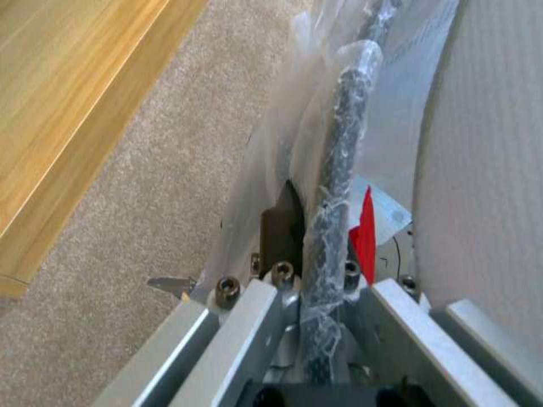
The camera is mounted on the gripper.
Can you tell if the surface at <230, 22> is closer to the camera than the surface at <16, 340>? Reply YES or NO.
NO
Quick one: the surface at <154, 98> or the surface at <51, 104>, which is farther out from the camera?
the surface at <154, 98>
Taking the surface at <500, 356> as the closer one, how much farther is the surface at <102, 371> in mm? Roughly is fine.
295 mm
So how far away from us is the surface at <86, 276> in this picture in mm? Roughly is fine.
389 mm
